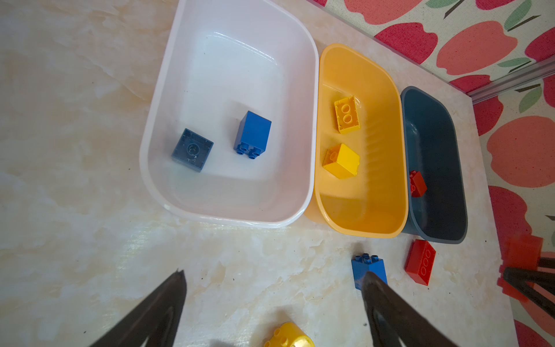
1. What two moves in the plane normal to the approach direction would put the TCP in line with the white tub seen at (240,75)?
1.7 inches left, then 3.0 inches up
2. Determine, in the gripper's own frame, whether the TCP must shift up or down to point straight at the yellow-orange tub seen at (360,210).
Down
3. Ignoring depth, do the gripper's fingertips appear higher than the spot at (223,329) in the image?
Yes
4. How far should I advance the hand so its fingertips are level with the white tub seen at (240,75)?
Approx. 9.2 inches
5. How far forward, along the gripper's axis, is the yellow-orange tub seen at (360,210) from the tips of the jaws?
Approx. 7.7 inches
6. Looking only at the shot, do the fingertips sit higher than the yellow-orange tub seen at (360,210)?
No
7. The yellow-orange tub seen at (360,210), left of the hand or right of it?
Right
